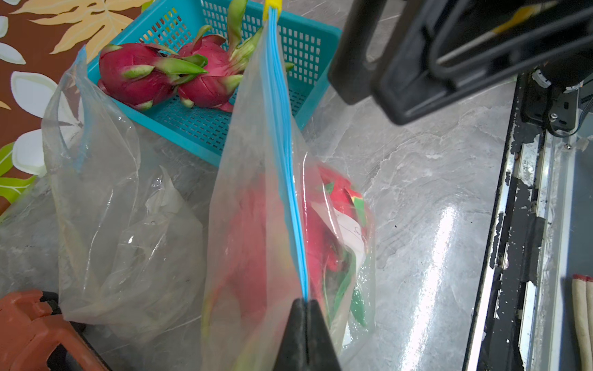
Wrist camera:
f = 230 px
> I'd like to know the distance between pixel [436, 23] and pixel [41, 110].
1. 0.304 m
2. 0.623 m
2. 0.623 m
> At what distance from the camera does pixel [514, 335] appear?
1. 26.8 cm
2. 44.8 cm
1. 26.8 cm
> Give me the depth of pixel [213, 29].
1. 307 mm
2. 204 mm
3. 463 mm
3. 463 mm
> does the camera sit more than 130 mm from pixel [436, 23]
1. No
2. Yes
1. No
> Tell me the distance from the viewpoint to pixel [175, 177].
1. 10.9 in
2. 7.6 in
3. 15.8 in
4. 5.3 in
3. 15.8 in
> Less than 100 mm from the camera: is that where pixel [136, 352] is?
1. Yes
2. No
2. No
